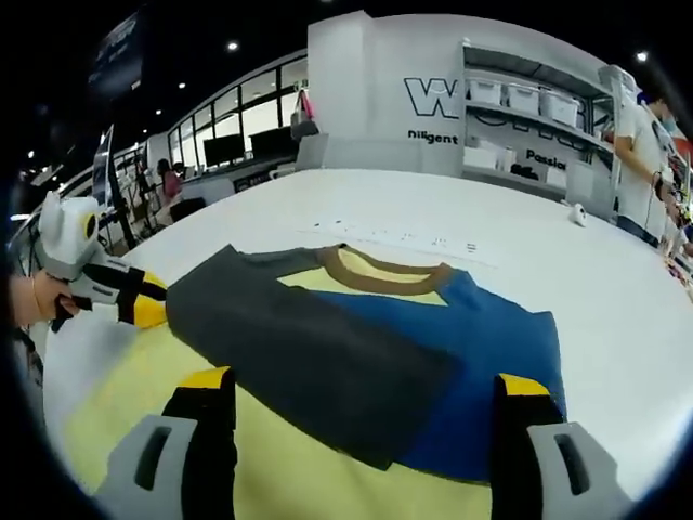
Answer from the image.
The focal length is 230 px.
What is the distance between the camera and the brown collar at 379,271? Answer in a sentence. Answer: Seen from the camera, the brown collar at 379,271 lies at a depth of 228 mm.
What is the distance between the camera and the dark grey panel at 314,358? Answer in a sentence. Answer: Seen from the camera, the dark grey panel at 314,358 lies at a depth of 140 mm.
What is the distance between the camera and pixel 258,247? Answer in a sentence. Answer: Seen from the camera, pixel 258,247 lies at a depth of 298 mm.
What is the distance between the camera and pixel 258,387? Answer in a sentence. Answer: Seen from the camera, pixel 258,387 lies at a depth of 122 mm.
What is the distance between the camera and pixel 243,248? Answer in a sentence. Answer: Seen from the camera, pixel 243,248 lies at a depth of 298 mm.
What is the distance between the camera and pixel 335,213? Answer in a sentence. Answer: Seen from the camera, pixel 335,213 lies at a depth of 395 mm.
